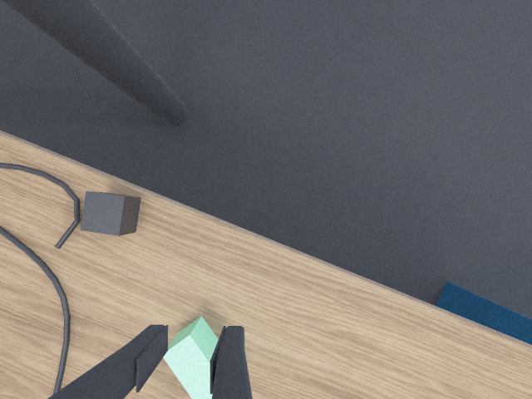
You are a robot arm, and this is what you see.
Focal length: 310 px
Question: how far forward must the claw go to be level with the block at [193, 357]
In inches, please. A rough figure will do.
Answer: 4 in

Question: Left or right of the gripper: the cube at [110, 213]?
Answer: left

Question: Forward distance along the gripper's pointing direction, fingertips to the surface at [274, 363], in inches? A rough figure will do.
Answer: 6 in

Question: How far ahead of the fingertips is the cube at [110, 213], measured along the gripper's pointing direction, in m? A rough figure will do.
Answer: 0.12 m

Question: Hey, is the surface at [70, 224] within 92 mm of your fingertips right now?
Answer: no

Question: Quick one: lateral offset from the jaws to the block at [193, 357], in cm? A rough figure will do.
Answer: 3 cm left

